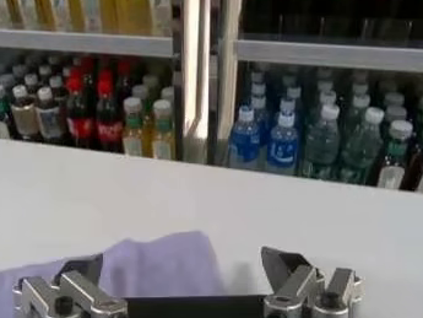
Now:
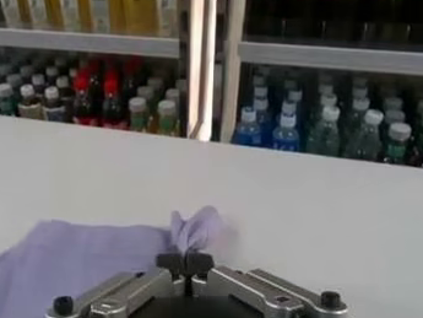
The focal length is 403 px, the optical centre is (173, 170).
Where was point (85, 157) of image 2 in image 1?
[70, 183]
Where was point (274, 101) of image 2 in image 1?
[272, 98]
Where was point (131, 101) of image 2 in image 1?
[126, 101]
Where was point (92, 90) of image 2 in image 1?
[86, 91]
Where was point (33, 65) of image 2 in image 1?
[26, 64]
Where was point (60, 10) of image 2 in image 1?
[51, 9]
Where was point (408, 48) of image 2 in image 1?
[410, 44]
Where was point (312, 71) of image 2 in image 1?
[311, 67]
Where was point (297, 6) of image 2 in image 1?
[295, 2]
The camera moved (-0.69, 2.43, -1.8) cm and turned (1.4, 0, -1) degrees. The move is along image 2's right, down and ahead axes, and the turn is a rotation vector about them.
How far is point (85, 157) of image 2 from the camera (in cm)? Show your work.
Match in image 1: (70, 183)
Lens distortion: small
Corrected for the turn = (70, 183) rotated by (-1.4, 0, 1) degrees = (70, 191)
Parallax in y = 191 - 157 = 34 px
Pixels from centre = 191 - 170 = 21 px
Depth = (focal length * move down - pixels from centre * move ahead) / parallax = (403 * 2.43 - 21 * (-1.8)) / 34 = (979.29 - (-37.8)) / 34 = 1017.09 / 34 = 29.9 cm
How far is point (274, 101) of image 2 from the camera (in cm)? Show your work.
Match in image 1: (272, 98)
Lens distortion: small
Corrected for the turn = (272, 98) rotated by (-1.4, 0, 1) degrees = (273, 110)
Parallax in y = 110 - 101 = 9 px, too small to triangulate
Depth by eye: about 95.6 cm
